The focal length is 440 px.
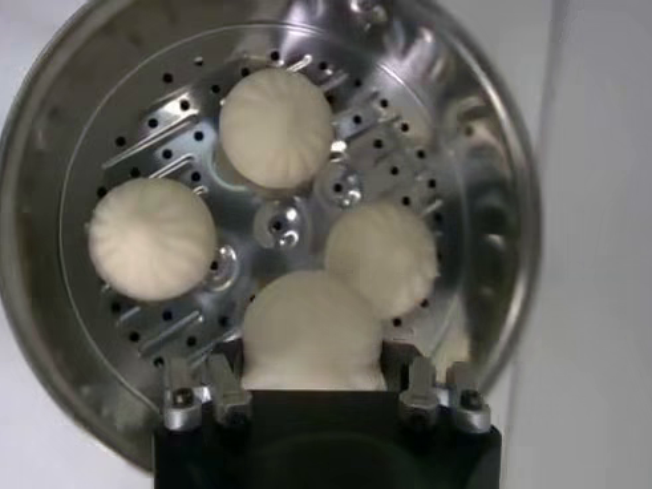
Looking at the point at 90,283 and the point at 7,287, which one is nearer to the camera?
the point at 7,287

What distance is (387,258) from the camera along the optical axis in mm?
283

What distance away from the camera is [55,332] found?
22.5cm

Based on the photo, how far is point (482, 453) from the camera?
0.469 feet

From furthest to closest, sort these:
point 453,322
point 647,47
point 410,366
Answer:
point 647,47, point 453,322, point 410,366

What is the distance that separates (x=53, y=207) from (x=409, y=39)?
0.801ft

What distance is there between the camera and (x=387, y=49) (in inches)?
11.97

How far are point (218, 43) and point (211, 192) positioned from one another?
102 millimetres

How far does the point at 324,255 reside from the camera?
306 millimetres

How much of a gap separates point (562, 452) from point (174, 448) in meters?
0.486

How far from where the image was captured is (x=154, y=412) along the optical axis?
0.867 ft

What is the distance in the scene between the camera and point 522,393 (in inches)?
19.01

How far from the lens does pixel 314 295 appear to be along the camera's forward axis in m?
0.229

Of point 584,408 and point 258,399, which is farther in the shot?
point 584,408

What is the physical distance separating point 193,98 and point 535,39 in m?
0.433

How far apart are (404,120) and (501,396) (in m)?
0.333

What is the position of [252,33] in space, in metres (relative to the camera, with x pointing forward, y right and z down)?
(0.301, -0.051, -0.145)

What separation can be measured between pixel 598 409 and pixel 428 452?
1.496 ft

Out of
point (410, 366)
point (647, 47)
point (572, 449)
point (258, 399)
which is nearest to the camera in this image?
point (258, 399)

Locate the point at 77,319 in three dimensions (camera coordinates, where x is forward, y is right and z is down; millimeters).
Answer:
(261, -155, 47)

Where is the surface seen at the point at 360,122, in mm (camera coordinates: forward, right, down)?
(321, 24, -87)

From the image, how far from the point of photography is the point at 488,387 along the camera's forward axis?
25.2 cm
